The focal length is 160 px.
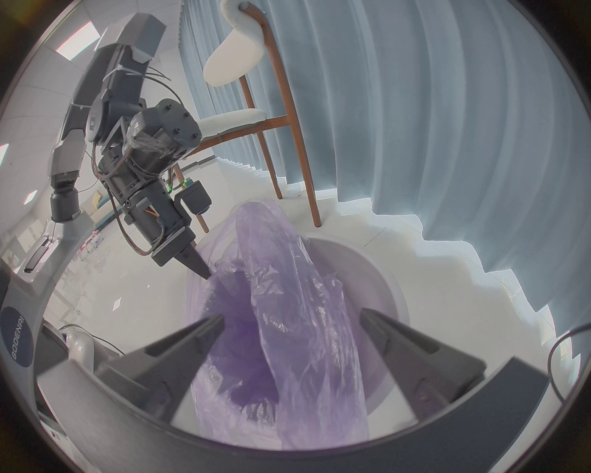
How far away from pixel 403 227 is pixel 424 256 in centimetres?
14.6

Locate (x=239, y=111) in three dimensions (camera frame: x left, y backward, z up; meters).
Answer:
(0.138, -0.324, 0.308)

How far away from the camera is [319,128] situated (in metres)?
0.57

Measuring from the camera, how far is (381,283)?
0.17m

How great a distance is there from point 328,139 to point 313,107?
0.14 meters

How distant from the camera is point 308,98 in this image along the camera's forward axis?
0.51 m

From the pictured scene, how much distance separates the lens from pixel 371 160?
1.634ft

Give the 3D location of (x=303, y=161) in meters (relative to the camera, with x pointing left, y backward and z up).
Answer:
(-0.025, -0.440, 0.217)

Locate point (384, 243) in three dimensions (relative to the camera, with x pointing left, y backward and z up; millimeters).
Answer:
(-286, -473, -20)

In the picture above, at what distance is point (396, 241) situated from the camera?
46.5 cm

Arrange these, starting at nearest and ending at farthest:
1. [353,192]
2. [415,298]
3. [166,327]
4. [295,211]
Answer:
[415,298] < [166,327] < [353,192] < [295,211]

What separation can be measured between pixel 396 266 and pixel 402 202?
0.21 m

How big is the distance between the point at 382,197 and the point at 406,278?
10.40 inches

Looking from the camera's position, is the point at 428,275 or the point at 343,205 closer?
the point at 428,275

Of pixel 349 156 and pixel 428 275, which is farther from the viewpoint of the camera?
pixel 349 156

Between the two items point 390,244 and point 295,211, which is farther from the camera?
point 295,211

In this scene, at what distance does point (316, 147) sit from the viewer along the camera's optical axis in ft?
2.06

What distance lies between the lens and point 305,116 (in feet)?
1.85

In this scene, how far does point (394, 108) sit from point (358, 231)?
1.290ft

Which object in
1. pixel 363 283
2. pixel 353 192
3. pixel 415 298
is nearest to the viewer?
pixel 363 283

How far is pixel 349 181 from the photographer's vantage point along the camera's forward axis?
57.3 cm

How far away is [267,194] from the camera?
3.082ft

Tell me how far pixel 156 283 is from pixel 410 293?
0.93 metres
